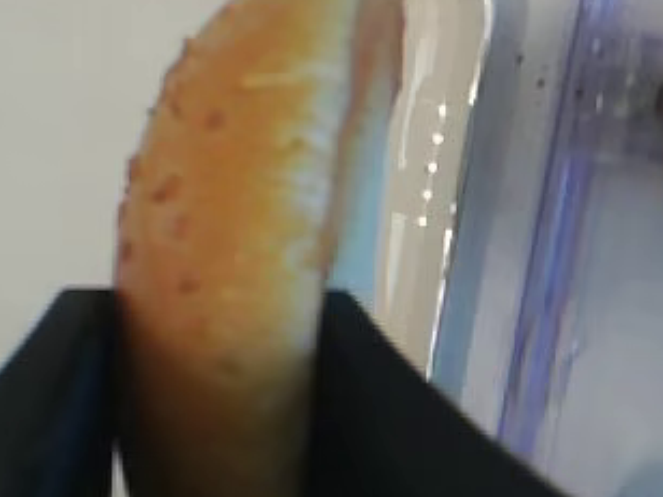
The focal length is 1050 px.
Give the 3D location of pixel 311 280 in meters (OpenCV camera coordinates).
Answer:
(-0.002, 0.003, 0.105)

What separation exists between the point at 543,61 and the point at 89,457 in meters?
0.223

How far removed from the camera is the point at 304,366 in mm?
105

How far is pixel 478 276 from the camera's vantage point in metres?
0.309

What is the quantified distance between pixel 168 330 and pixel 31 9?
246 millimetres

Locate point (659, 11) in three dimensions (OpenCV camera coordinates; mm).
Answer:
(87, -64, 289)

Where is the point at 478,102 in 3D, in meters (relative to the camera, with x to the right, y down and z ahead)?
(0.041, -0.041, 0.295)

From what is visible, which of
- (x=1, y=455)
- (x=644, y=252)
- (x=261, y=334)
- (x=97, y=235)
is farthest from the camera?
(x=97, y=235)

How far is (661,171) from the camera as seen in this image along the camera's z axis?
0.962ft

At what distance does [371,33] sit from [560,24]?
0.590 ft

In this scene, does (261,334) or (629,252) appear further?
(629,252)

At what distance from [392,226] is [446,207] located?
0.017 metres

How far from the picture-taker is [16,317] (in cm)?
33.8

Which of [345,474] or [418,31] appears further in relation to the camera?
[418,31]

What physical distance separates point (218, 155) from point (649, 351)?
0.722 ft

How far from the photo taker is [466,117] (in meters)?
0.296

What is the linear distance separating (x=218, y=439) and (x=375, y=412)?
0.021 metres

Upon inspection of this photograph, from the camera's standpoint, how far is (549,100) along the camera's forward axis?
296 millimetres

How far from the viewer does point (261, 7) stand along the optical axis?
0.119 metres

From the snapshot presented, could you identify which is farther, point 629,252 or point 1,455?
point 629,252

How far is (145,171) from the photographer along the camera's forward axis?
4.49 inches

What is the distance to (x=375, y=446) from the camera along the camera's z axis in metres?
0.087

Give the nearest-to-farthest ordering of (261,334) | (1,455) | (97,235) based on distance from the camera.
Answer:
(1,455) → (261,334) → (97,235)
